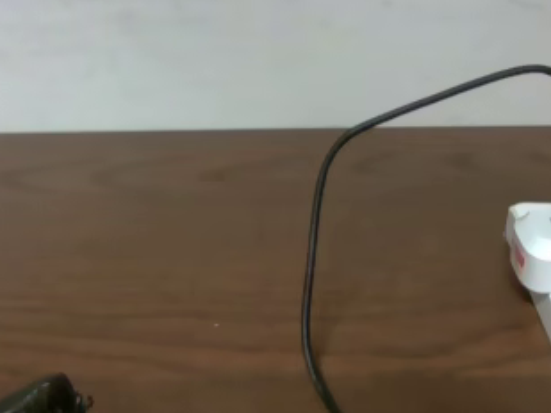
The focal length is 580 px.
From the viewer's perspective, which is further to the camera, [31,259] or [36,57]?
[36,57]

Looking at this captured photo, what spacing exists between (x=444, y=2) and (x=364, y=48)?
8.9cm

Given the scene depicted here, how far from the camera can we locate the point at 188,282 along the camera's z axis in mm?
404

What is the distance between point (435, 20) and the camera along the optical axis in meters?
0.550

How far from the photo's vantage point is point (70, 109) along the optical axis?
0.644m

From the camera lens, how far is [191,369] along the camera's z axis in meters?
0.332

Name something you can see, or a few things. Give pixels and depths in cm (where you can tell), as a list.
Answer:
- cable (309,289)
- pale wall (328,4): 55.6 cm

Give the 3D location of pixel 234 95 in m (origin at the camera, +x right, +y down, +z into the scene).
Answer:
(-0.039, -0.116, 0.616)

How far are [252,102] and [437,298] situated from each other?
330 mm

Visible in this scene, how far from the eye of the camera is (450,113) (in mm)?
596

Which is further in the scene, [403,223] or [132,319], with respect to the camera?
[403,223]

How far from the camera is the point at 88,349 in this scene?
0.356 metres

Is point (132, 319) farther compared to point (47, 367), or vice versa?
point (132, 319)

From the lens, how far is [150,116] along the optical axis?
2.094 feet

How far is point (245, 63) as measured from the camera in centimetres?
59.6

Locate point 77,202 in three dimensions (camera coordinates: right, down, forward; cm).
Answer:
(-16.5, -0.4, 52.0)

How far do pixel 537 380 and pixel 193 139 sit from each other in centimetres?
42.6

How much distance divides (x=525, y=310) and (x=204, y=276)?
214 millimetres
